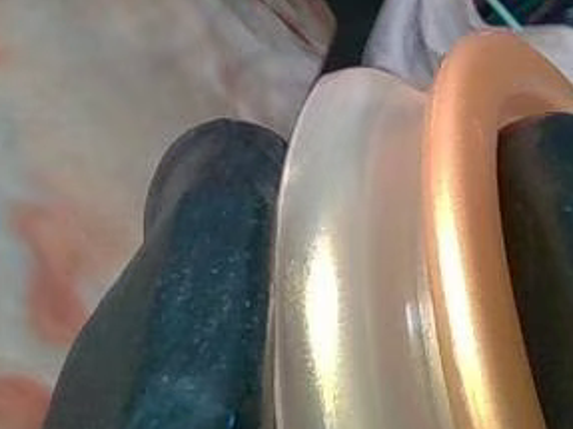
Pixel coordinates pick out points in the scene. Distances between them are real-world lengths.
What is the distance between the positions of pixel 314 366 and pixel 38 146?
176 millimetres

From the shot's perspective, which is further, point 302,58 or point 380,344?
point 302,58

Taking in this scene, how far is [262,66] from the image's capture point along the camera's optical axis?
43.0cm

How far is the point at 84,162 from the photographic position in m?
0.241

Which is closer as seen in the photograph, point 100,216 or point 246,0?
point 100,216

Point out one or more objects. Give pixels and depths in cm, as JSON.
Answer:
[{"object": "container", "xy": [402, 318], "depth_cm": 7.2}]

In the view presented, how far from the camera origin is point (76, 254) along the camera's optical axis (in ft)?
0.705

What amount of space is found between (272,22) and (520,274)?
44.4 cm

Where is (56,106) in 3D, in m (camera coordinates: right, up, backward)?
(-0.070, 0.033, -0.246)

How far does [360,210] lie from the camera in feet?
0.258

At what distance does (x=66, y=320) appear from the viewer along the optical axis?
0.649ft

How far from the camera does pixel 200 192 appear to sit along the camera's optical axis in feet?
0.278

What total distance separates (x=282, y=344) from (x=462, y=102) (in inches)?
1.37

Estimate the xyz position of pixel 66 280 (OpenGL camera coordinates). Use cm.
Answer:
(-5.4, -1.6, -20.6)

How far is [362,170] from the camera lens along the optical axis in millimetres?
83

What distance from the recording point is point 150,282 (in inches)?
2.80

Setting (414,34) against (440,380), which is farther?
(414,34)

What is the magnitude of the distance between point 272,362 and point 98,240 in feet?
0.529
